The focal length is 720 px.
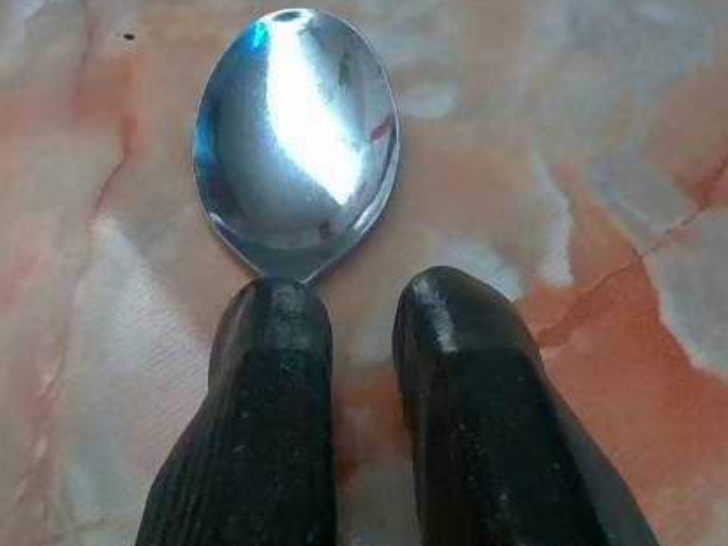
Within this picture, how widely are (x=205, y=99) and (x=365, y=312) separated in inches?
2.57

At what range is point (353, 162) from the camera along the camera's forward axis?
0.143 m

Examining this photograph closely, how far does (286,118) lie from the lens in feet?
0.480

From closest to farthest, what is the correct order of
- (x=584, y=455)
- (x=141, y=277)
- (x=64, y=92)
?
(x=584, y=455) → (x=141, y=277) → (x=64, y=92)

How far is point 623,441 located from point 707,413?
1.5 centimetres

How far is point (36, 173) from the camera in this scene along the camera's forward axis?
0.503 feet

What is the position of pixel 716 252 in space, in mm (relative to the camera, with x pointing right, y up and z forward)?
(66, 4, 137)

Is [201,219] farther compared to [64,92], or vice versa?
[64,92]

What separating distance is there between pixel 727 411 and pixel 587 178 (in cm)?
5.3

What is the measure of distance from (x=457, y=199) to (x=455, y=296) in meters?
0.052

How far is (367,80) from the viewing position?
0.153m

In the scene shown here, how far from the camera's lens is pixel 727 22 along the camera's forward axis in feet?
0.577

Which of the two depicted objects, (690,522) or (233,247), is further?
(233,247)

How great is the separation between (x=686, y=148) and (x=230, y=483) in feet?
0.425

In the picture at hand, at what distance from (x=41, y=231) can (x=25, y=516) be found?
0.060 meters

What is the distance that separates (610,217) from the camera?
0.143m

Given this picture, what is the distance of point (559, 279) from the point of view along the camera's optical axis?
134mm

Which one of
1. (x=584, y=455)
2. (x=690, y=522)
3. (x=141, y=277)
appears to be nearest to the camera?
(x=584, y=455)

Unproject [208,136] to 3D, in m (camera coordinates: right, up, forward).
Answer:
(-0.034, 0.030, 0.153)

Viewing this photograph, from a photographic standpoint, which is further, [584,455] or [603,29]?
[603,29]

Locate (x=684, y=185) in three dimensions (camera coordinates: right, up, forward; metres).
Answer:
(0.064, 0.018, 0.147)

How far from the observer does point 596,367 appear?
0.124m

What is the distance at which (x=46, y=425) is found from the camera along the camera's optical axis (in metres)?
0.120
